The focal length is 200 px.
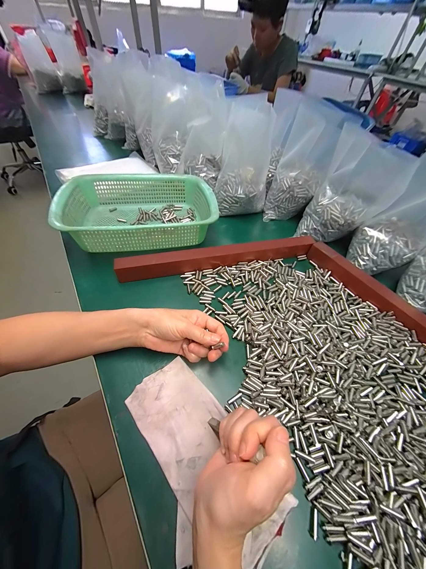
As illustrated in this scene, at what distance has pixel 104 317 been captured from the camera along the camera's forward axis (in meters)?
0.268

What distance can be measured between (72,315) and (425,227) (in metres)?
0.584

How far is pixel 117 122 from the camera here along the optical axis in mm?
715

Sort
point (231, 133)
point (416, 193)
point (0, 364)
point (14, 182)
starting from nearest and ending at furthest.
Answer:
1. point (0, 364)
2. point (416, 193)
3. point (231, 133)
4. point (14, 182)

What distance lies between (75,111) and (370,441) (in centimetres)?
160.8

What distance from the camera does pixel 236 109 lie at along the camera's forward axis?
406 millimetres

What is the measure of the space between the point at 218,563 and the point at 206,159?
624 millimetres

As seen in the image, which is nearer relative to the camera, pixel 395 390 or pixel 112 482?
pixel 395 390

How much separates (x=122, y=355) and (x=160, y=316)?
9.4 centimetres

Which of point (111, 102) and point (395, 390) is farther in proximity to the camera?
point (111, 102)

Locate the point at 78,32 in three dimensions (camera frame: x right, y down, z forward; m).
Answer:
(-0.853, -1.597, 1.268)

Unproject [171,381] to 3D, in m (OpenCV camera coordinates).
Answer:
(-0.056, 0.129, 0.268)

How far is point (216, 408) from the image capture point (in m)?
0.251

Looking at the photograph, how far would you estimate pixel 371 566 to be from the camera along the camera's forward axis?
17.7 cm

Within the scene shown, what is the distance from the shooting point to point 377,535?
0.614 ft

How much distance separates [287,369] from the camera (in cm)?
27.4

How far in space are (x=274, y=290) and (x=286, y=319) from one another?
66mm

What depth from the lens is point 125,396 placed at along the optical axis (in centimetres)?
25.6

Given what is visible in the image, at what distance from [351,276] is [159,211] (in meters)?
0.453

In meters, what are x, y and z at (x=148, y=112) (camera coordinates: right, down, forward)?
(-0.196, -0.523, 0.609)

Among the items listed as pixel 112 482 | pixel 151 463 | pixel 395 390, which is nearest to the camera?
pixel 151 463

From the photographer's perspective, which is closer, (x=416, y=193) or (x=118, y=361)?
(x=118, y=361)

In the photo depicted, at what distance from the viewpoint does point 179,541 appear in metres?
0.184
